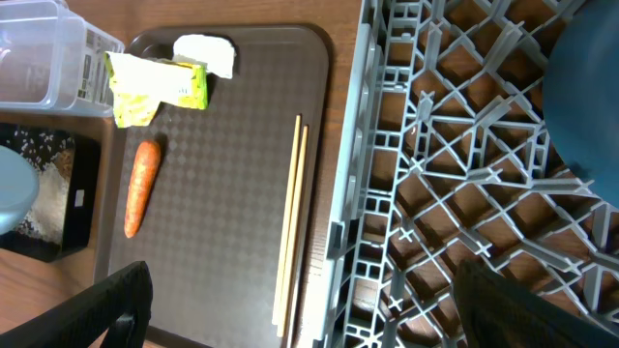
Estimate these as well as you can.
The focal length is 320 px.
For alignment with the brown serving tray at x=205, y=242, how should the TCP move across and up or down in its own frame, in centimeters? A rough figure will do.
13 centimeters left and 17 centimeters down

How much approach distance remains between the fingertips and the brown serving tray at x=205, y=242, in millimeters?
250 millimeters

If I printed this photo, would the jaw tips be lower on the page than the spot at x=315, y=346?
no

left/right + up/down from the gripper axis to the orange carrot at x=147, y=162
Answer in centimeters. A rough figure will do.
20 centimeters left and 8 centimeters down

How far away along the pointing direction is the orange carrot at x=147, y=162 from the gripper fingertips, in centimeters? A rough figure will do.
29 centimeters

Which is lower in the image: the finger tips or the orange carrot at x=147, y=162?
the finger tips

